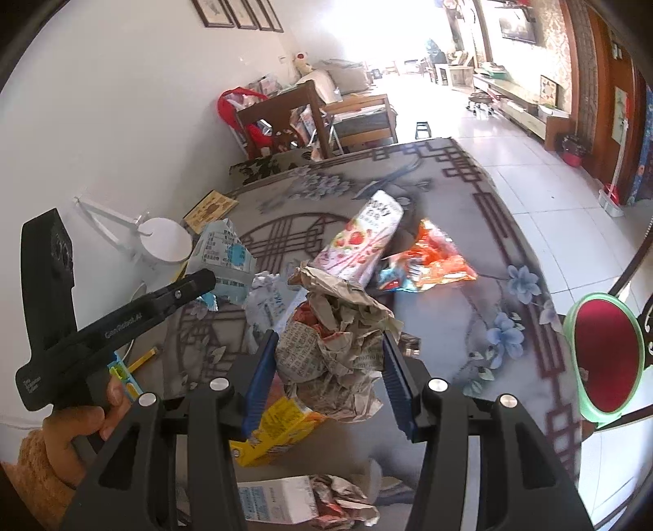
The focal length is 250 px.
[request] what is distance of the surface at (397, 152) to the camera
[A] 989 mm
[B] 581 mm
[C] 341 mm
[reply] B
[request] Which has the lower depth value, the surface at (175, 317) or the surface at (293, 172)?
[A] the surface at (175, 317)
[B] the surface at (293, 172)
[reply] A
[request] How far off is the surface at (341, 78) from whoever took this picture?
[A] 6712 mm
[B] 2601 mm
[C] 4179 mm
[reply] B
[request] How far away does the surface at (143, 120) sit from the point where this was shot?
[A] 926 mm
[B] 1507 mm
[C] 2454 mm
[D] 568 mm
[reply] D
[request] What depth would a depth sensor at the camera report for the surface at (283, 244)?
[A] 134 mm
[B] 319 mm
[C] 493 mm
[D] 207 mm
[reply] C
